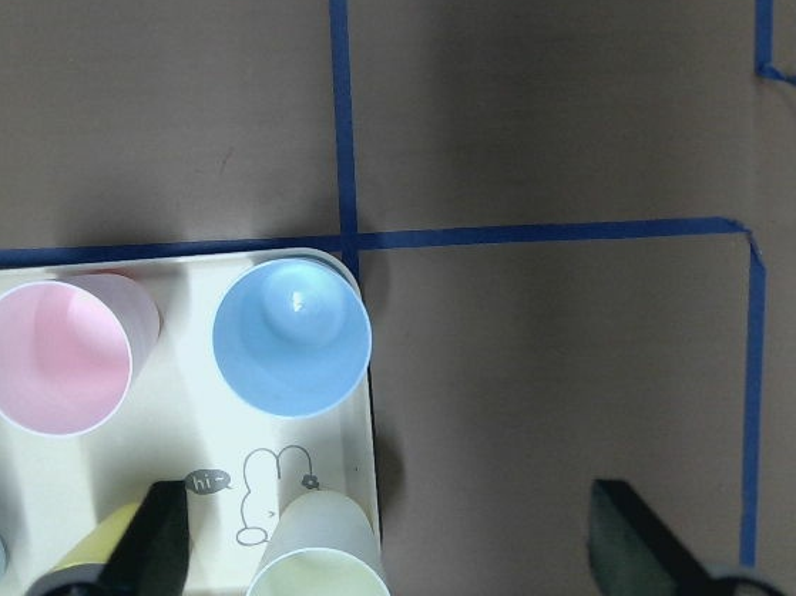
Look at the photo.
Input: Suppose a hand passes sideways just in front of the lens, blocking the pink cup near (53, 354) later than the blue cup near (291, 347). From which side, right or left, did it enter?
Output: right
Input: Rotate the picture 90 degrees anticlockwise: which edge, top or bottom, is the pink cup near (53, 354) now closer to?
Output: bottom
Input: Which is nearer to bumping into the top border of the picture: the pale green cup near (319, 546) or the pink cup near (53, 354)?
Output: the pink cup
